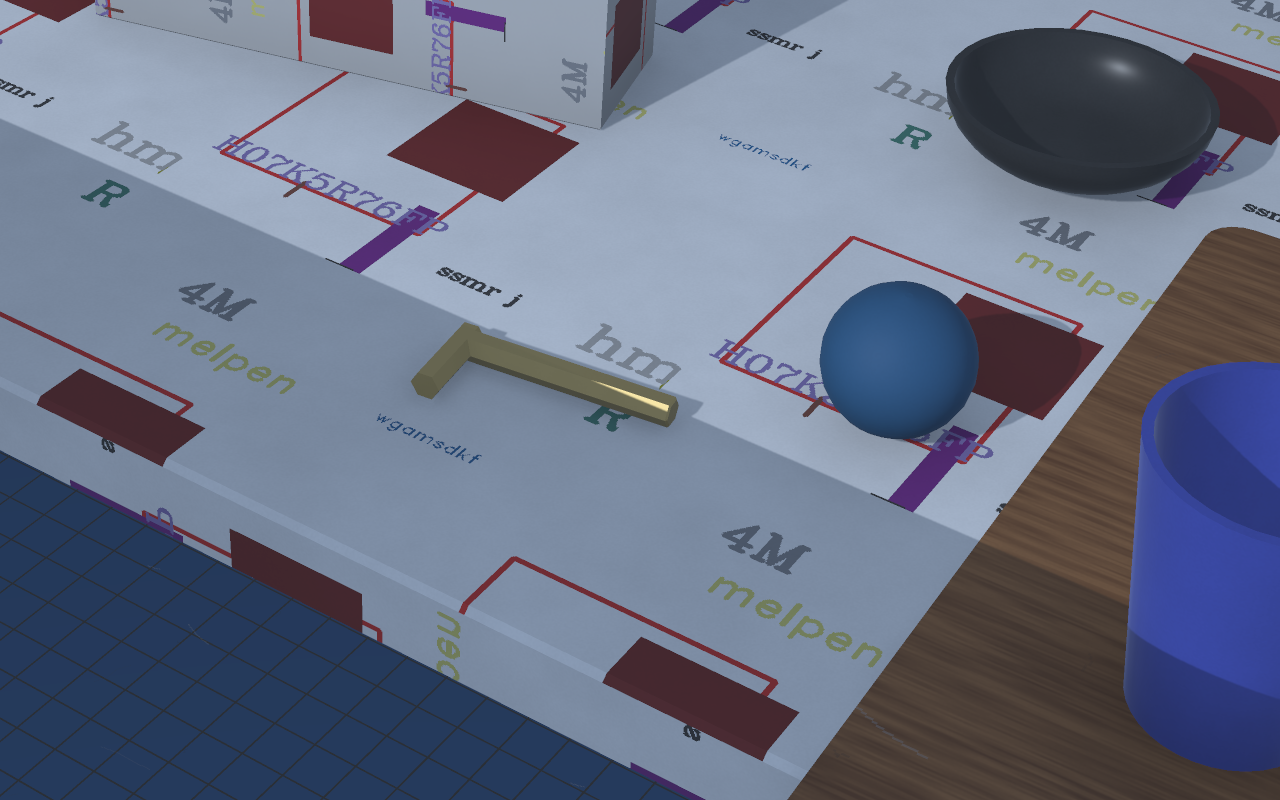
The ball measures 44 mm across.
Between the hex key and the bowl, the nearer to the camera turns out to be the hex key.
